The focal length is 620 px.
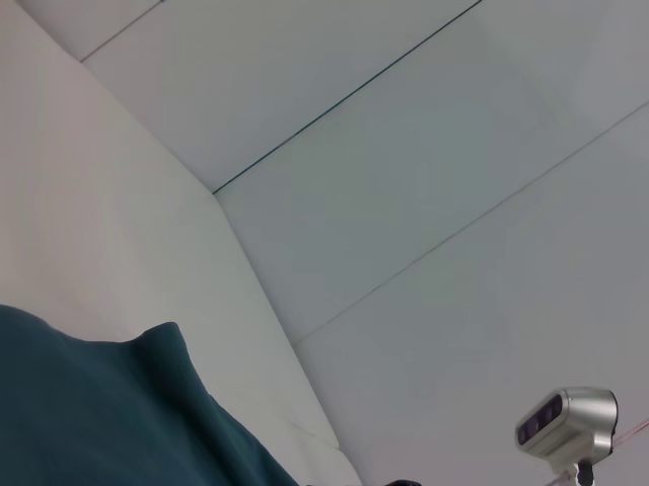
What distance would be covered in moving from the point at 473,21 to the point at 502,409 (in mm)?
724

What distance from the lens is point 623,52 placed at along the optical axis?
104.1 cm

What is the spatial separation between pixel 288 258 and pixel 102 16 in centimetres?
49.0

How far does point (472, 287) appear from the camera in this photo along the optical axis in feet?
3.161

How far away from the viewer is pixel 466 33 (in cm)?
116.5

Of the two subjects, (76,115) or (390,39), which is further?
(390,39)

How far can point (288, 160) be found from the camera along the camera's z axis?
121.0 centimetres

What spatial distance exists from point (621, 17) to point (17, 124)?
38.40 inches

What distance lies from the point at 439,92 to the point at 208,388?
2.536 feet

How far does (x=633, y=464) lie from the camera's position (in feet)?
2.510

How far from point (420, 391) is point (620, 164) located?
46.7 centimetres

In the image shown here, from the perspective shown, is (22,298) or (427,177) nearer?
(22,298)

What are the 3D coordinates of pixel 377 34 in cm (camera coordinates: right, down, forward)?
(10.9, -38.8, 113.2)

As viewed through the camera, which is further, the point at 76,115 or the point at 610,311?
the point at 610,311

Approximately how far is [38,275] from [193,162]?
74.5 cm

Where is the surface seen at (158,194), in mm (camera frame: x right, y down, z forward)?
(-221, -73, 858)

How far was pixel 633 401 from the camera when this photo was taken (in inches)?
31.42

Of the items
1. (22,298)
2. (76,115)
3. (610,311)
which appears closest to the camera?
(22,298)

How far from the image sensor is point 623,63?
103.3 centimetres

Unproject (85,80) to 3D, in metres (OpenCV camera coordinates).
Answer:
(-0.329, -0.237, 0.884)

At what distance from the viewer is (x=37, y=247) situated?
1.494 feet

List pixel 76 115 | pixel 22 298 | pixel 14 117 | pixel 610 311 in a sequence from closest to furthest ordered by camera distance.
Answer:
pixel 22 298, pixel 14 117, pixel 76 115, pixel 610 311

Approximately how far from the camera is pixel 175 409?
41.8 centimetres
